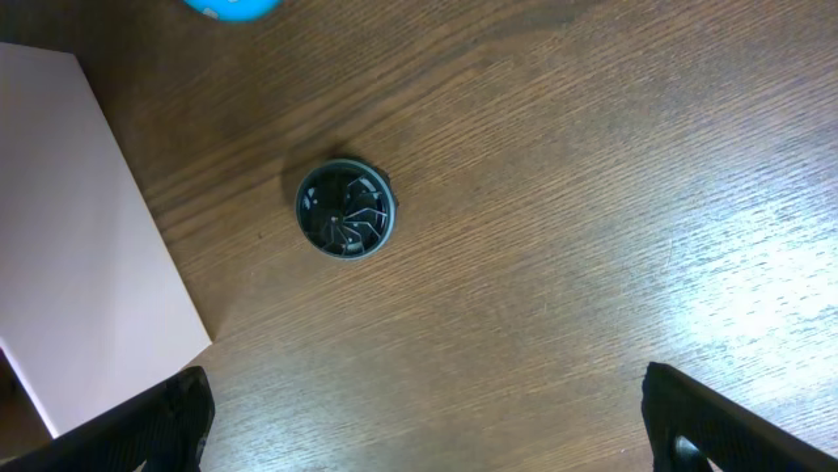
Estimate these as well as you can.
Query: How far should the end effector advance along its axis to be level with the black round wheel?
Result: 13.2 centimetres
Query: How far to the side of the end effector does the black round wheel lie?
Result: left by 3.6 centimetres
